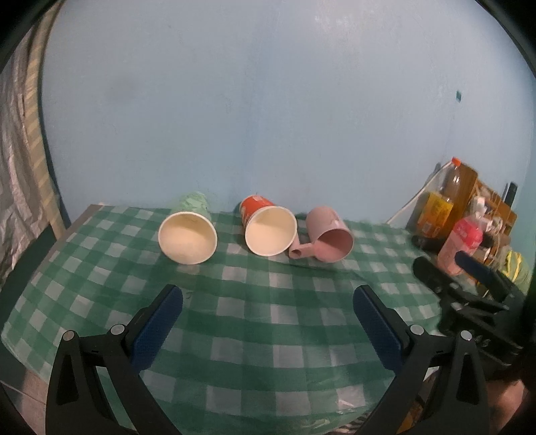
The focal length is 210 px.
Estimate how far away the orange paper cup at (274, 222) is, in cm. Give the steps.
Real size: about 8.8 cm
Edge pixels: (245, 228), (295, 219)
Size in the image = sqrt((295 - 245)^2 + (228 - 219)^2) = 51 px
Depth = focal length * real size / size in the image = 210 * 8.8 / 51 = 36.2 cm
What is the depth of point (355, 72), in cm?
29.9
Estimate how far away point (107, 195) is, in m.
0.38
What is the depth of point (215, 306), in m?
0.24
